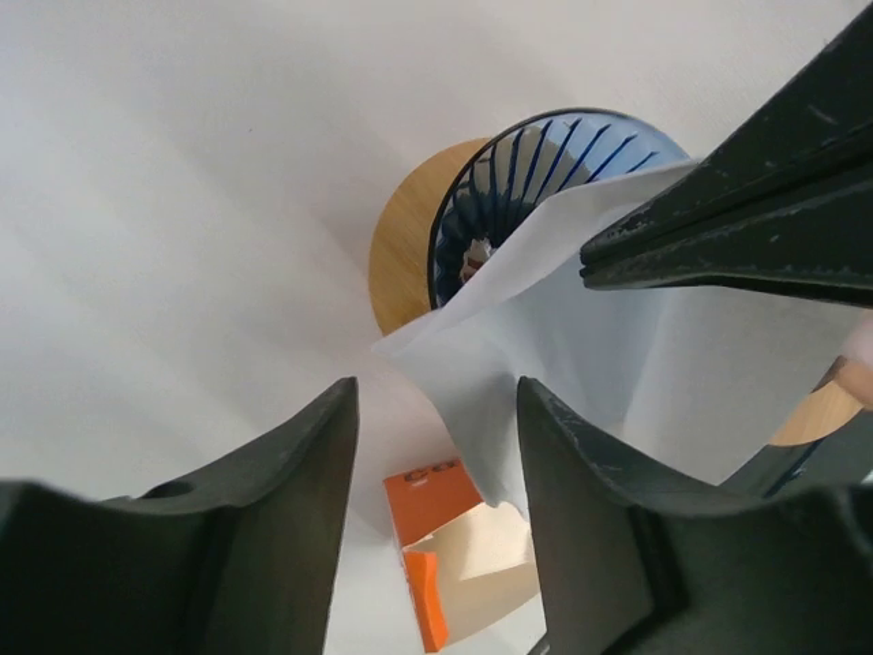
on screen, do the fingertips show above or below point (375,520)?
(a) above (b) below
a
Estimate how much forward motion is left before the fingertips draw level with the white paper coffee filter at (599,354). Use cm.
1.0 cm.
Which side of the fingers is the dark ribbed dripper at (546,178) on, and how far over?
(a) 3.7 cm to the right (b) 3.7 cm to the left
a
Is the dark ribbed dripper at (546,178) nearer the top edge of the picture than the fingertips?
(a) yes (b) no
a
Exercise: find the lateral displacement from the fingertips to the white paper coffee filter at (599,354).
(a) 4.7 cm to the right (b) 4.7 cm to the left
a
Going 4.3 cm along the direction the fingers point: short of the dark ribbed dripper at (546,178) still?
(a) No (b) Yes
b
